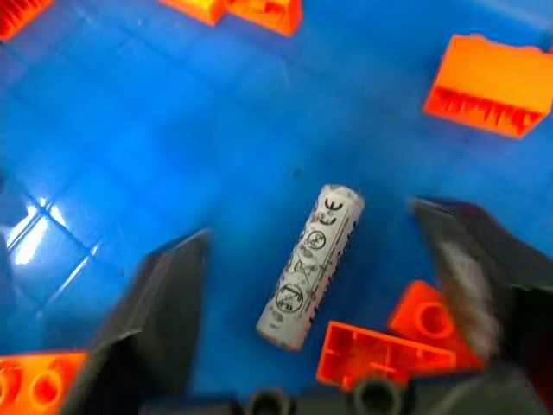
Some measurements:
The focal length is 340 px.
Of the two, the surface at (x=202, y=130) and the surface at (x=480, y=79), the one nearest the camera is the surface at (x=480, y=79).
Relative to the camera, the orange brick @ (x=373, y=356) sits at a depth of 10 cm.
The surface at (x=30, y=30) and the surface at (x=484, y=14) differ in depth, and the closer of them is the surface at (x=484, y=14).
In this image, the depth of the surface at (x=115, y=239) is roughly 12 cm.
